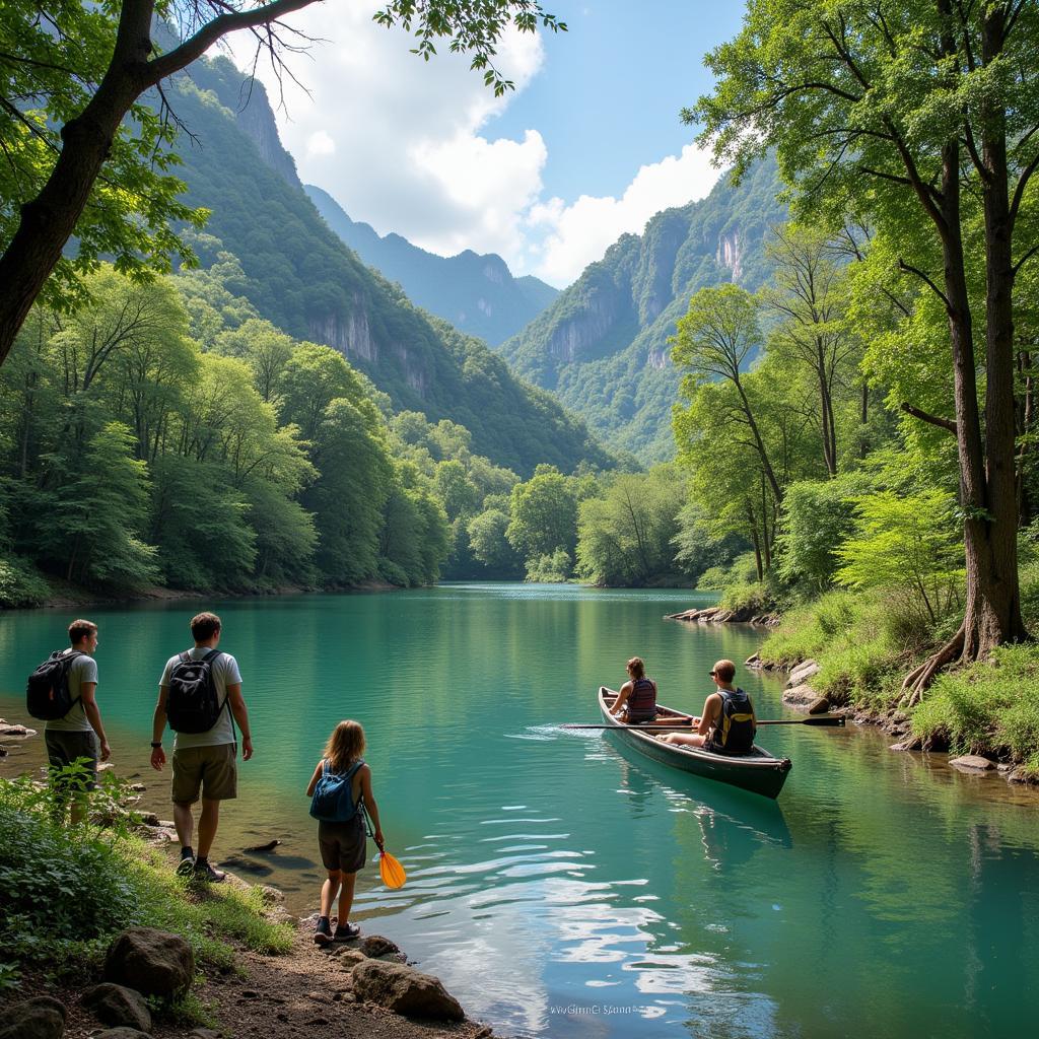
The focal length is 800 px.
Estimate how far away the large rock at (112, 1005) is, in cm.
341.6
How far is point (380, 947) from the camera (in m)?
5.430
